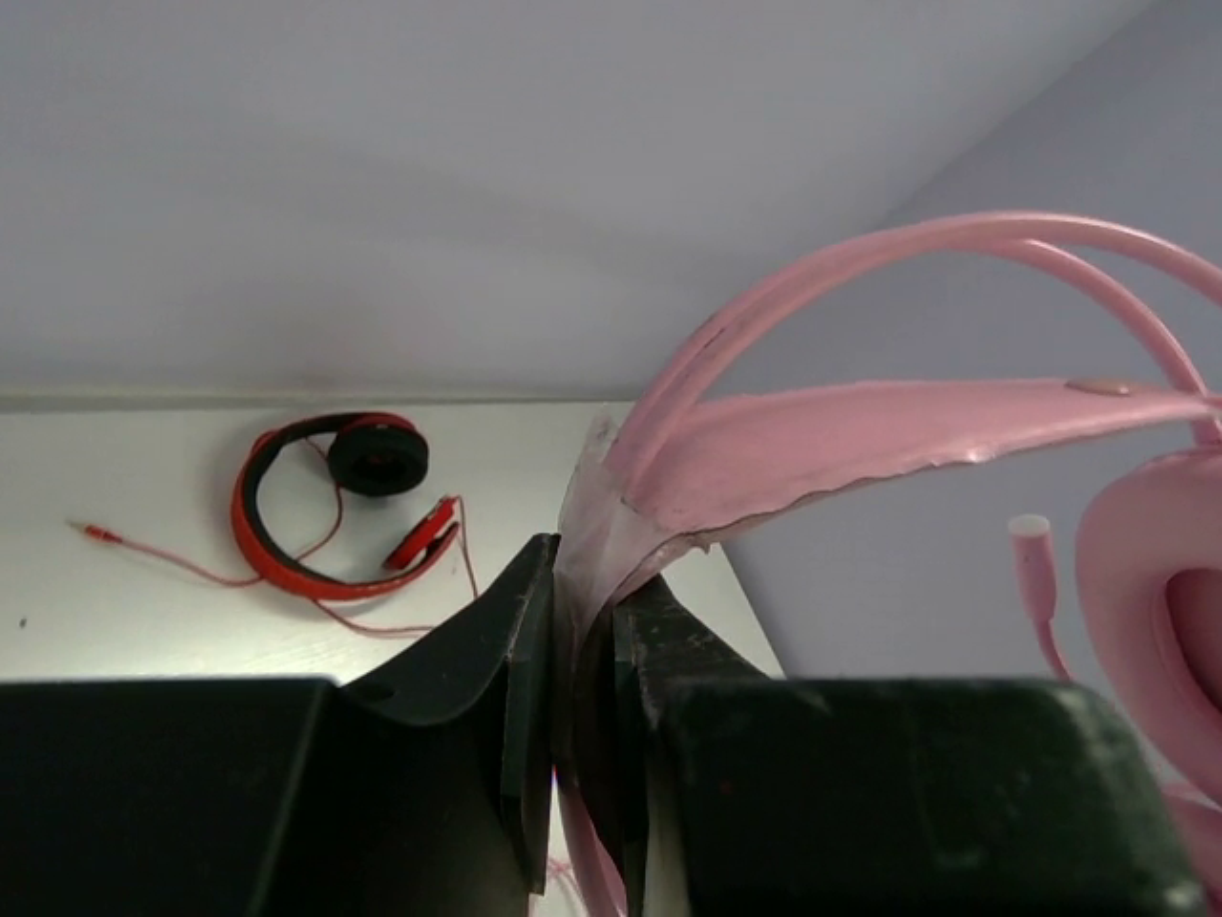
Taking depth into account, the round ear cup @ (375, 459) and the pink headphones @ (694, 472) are 60.8 centimetres apart.
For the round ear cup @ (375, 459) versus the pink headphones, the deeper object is the round ear cup.
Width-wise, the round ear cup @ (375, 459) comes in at 8.6 centimetres.
